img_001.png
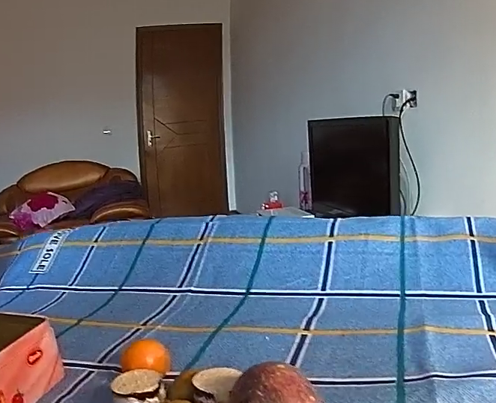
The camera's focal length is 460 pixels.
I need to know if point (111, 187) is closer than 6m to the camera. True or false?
True.
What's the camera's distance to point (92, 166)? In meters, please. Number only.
4.06
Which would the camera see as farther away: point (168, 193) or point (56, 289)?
point (168, 193)
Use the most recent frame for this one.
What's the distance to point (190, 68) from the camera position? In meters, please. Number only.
4.59
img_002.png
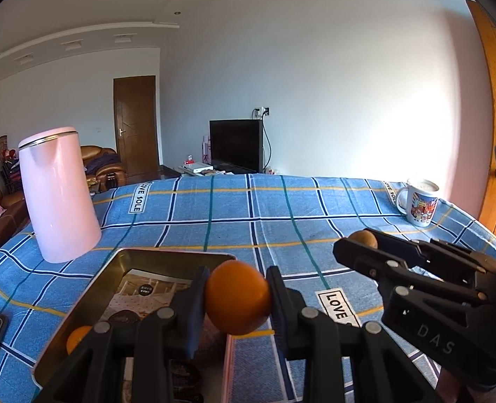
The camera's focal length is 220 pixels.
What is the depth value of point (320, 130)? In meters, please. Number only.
1.39
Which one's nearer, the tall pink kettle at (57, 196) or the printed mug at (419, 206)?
tall pink kettle
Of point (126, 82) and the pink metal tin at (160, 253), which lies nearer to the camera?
pink metal tin at (160, 253)
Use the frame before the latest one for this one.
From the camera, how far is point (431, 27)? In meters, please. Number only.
1.60
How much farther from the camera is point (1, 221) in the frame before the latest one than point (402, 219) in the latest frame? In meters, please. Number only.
2.98
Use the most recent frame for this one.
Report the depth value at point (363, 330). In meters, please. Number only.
0.06
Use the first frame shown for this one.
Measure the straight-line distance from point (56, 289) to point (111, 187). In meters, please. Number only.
3.40
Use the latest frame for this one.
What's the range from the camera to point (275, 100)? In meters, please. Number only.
1.62
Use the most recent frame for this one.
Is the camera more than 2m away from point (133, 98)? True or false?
True.
